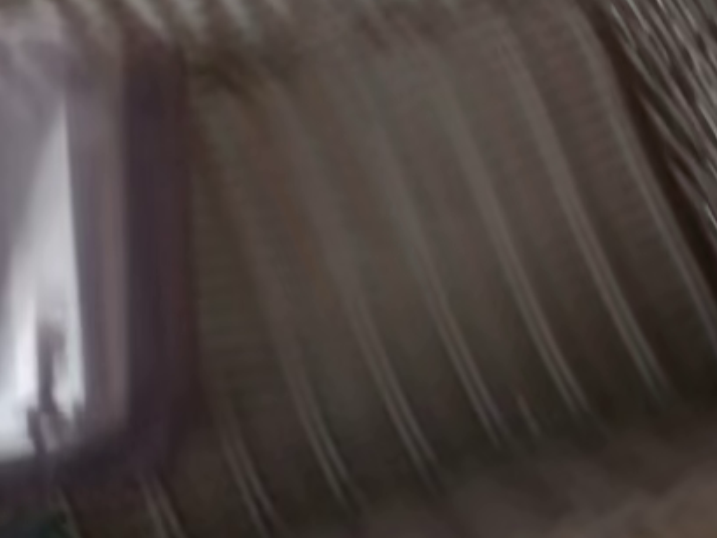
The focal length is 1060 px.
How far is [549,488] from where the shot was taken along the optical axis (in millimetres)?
243

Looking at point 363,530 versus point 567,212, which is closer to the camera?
point 363,530

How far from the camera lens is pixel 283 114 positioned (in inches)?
11.88

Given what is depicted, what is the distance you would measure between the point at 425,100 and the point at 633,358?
93 millimetres

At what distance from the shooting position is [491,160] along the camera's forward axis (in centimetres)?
29.9

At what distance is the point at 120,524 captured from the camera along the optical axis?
278 millimetres

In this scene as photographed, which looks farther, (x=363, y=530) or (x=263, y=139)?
(x=263, y=139)

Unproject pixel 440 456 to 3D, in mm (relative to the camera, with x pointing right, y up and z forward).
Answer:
(22, -50, 282)

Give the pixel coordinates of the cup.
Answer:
(2, 239)

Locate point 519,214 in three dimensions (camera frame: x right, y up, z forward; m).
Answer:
(0.045, 0.015, 0.296)

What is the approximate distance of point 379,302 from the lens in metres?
0.29

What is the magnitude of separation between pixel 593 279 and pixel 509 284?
0.02m

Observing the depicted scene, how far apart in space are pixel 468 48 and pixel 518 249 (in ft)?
0.20

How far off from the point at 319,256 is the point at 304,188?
0.02 m

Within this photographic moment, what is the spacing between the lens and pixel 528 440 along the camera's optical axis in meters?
0.28

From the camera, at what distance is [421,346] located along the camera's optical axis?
11.38 inches

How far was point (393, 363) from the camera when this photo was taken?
288 mm
